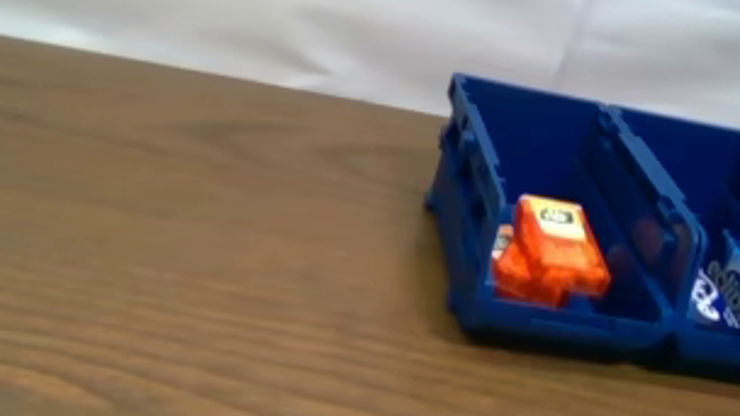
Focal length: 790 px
the tray @ 556,327 → point 385,295 length ... 3.5 inches
range point 191,339 to point 300,336 ... 2.1 inches
farther from lens, point 191,339 or point 509,91 ... point 509,91
3D distance between point 25,30 and point 405,293 ... 14.6 inches
viewer distance to the tray @ 556,327 ... 15.2 inches
point 690,52 depth value ... 25.0 inches
point 25,30 z-depth ... 23.1 inches
point 405,293 depth estimate ... 16.7 inches
